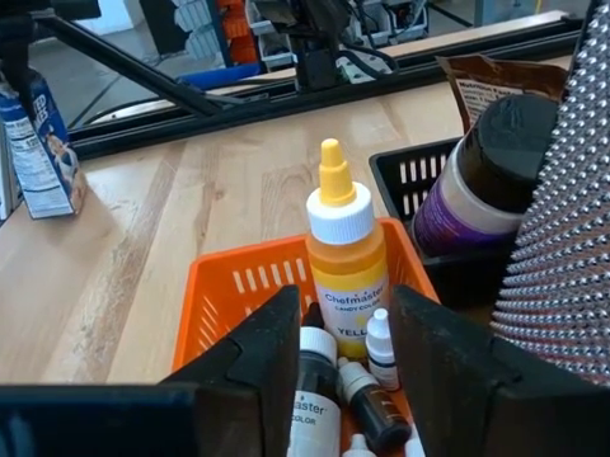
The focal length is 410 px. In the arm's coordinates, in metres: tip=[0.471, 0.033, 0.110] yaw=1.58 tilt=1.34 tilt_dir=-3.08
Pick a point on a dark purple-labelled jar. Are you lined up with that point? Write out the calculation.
Dark purple-labelled jar: pixel (487, 172)
Where the gripper would land if lowered straight down: below the image
Offset right in the image: about 0.062 m
Offset up in the image: about 0.067 m
Image right, in the arm's axes = (cos(yaw), sin(yaw)) = (cos(1.58), sin(1.58)) = (-0.009, 1.000)
Image up, in the arm's axes = (-sin(yaw), cos(yaw)) = (-1.000, -0.009)
Move = offset right * image right + offset up * image up = 0.062 * (-0.009, 1.000) + 0.067 * (-1.000, -0.009) = (-0.068, 0.061) m
Goal = tip + move = (0.471, 0.033) + (-0.068, 0.061) = (0.403, 0.094) m
Length of the move = sqrt((-0.068)^2 + 0.061^2) = 0.091 m
Lined up (within 0.02 m)? 0.091 >= 0.02, so no
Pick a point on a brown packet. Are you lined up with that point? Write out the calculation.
Brown packet: pixel (502, 78)
Where the gripper would land if lowered straight down: below the image
Offset right in the image: about 0.090 m
Offset up in the image: about 0.127 m
Image right, in the arm's axes = (cos(yaw), sin(yaw)) = (cos(1.58), sin(1.58)) = (-0.009, 1.000)
Image up, in the arm's axes = (-sin(yaw), cos(yaw)) = (-1.000, -0.009)
Move = offset right * image right + offset up * image up = 0.090 * (-0.009, 1.000) + 0.127 * (-1.000, -0.009) = (-0.128, 0.089) m
Goal = tip + move = (0.471, 0.033) + (-0.128, 0.089) = (0.343, 0.122) m
Length of the move = sqrt((-0.128)^2 + 0.089^2) = 0.156 m
Lined up (within 0.02 m)? 0.156 >= 0.02, so no
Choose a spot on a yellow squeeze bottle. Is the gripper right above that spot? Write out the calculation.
Yellow squeeze bottle: pixel (342, 259)
Where the gripper would land if lowered straight down: below the image
Offset right in the image: about 0.000 m
Offset up in the image: about 0.056 m
Image right, in the arm's axes = (cos(yaw), sin(yaw)) = (cos(1.58), sin(1.58)) = (-0.009, 1.000)
Image up, in the arm's axes = (-sin(yaw), cos(yaw)) = (-1.000, -0.009)
Move = offset right * image right + offset up * image up = 0.000 * (-0.009, 1.000) + 0.056 * (-1.000, -0.009) = (-0.056, -0.001) m
Goal = tip + move = (0.471, 0.033) + (-0.056, -0.001) = (0.415, 0.032) m
Length of the move = sqrt((-0.056)^2 + (-0.001)^2) = 0.056 m
Lined up (within 0.02 m)? 0.056 >= 0.02, so no
